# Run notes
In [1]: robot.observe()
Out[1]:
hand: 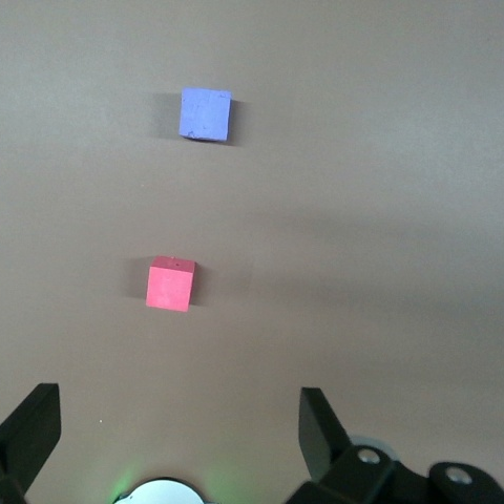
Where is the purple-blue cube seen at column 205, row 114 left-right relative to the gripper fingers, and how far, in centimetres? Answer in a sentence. The left/right displacement of the purple-blue cube seen at column 205, row 114 relative to the tool tip is 0.9 centimeters to the right.
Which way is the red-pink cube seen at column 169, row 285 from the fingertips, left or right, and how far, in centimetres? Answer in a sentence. For the fingers to line up with the red-pink cube seen at column 169, row 285, the hand should shift 4.1 centimeters to the left.
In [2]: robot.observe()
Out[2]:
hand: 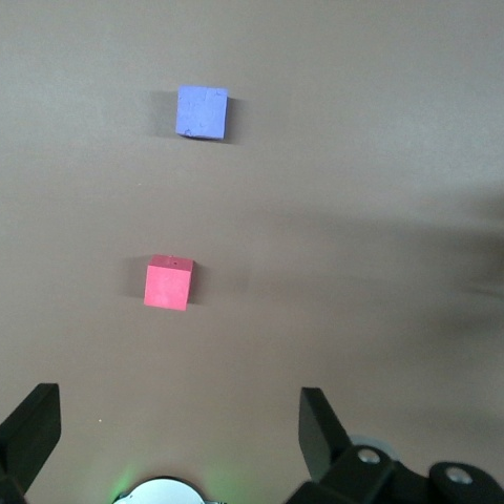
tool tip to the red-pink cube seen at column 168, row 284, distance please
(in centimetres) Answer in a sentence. The Euclidean distance from the gripper fingertips to the red-pink cube seen at column 168, row 284 is 40.6 centimeters.
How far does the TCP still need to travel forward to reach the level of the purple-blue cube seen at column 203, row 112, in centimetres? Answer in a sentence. The remaining forward travel before the fingers are even with the purple-blue cube seen at column 203, row 112 is 36.7 centimeters.
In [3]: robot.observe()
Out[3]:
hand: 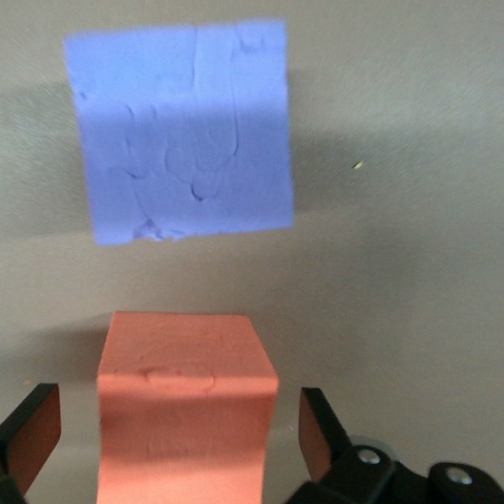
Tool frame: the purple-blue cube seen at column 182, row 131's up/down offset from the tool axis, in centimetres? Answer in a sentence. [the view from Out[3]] Seen from the wrist camera, the purple-blue cube seen at column 182, row 131 sits off the gripper axis vertically, at 10.2 centimeters up.
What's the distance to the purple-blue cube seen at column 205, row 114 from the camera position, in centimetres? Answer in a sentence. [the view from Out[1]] The distance from the camera to the purple-blue cube seen at column 205, row 114 is 51.3 centimeters.
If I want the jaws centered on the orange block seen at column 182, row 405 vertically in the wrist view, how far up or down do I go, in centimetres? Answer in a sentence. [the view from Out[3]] For the arm to point straight at the orange block seen at column 182, row 405, its up/down shift in the gripper's own frame is 1.4 centimeters up.
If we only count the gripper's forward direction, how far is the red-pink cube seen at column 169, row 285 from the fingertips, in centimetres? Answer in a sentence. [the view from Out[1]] Along where the gripper points, the separation between its tips and the red-pink cube seen at column 169, row 285 is 40.5 centimeters.
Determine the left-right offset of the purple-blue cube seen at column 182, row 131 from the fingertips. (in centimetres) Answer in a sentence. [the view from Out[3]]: In the left-right direction, the purple-blue cube seen at column 182, row 131 is displaced from the claw by 0.4 centimeters to the right.
